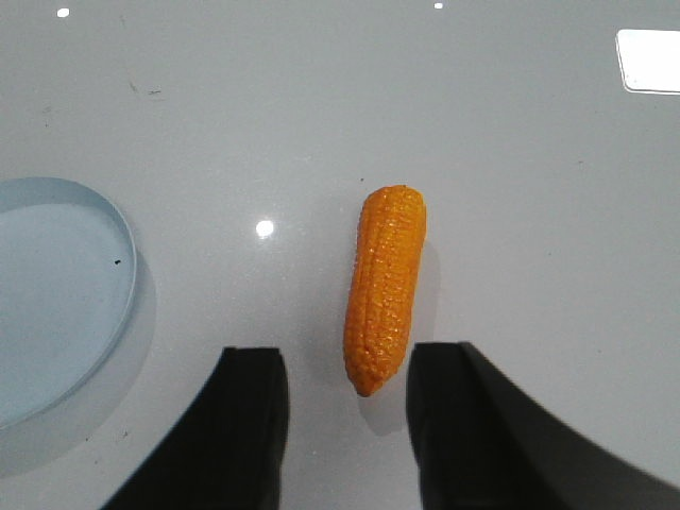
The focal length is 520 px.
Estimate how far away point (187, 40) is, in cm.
48.4
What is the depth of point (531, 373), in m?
0.32
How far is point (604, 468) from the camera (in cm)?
7.3
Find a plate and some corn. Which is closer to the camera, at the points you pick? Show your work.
Plate: at (67, 244), depth ≈ 38.4 cm
Corn: at (390, 236), depth ≈ 32.2 cm
Depths: 32.2 < 38.4
Answer: corn
